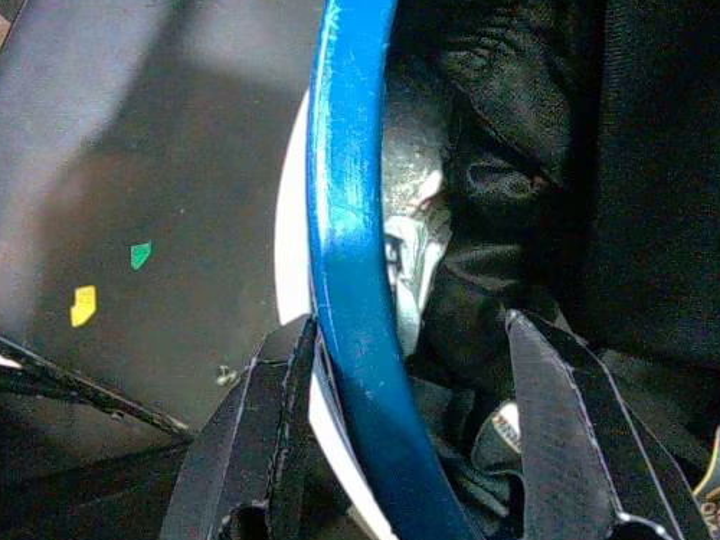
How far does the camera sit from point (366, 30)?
0.117 m

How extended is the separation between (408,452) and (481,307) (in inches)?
4.89

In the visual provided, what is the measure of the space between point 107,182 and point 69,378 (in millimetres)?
150

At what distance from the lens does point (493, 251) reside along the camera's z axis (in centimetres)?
22.3

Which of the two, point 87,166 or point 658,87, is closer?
point 658,87

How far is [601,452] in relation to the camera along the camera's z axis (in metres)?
0.075

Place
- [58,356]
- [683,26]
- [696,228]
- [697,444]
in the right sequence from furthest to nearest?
[58,356] > [697,444] > [696,228] > [683,26]

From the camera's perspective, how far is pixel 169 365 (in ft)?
1.337

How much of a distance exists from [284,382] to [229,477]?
20mm

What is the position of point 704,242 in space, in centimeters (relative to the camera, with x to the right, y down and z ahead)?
(10.0, -0.8, 17.3)

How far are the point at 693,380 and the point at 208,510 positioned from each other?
200 mm

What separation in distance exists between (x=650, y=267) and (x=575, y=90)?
60mm

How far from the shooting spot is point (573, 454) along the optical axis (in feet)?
0.267

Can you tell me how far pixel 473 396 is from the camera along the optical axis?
217 millimetres

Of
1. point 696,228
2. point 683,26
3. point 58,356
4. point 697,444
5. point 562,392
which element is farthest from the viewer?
point 58,356

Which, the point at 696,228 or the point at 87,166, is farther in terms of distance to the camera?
the point at 87,166

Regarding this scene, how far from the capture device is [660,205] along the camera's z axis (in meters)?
0.169

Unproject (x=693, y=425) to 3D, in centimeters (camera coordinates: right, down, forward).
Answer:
(11.9, 5.5, 21.3)

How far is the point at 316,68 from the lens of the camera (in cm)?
11.7

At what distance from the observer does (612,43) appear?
0.145m

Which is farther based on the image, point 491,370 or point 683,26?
point 491,370

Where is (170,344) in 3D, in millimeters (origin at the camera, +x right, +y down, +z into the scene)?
(-134, 53, 411)

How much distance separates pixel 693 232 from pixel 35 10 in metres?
0.539
